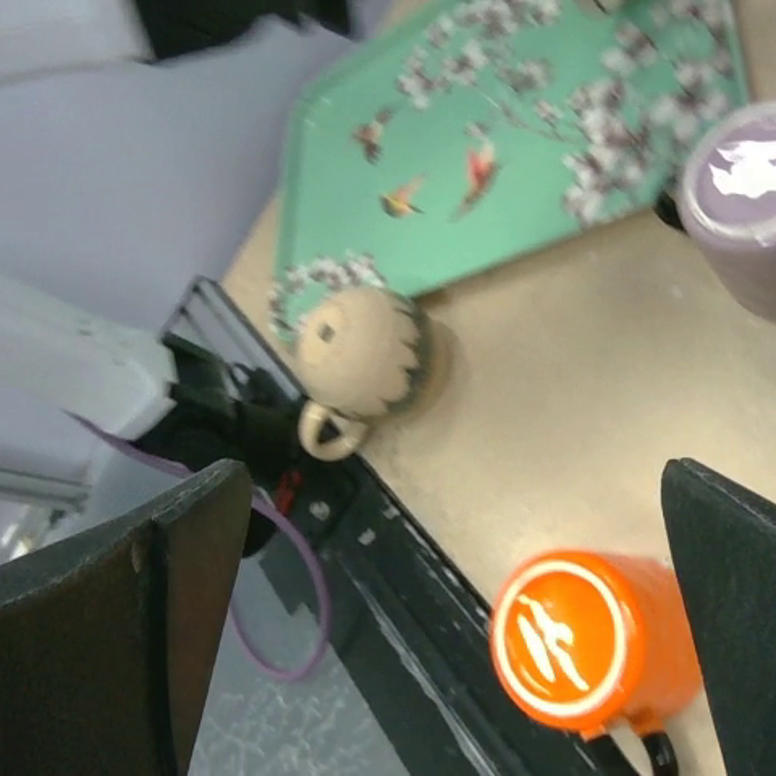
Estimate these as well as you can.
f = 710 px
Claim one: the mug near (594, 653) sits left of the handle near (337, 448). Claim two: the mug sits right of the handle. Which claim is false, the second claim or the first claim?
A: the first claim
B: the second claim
A
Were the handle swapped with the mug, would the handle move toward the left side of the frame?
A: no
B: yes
A
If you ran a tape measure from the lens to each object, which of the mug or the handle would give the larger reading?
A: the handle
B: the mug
A
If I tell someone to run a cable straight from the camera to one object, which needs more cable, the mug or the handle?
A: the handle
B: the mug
A
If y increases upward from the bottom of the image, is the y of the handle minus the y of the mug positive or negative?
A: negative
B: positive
B
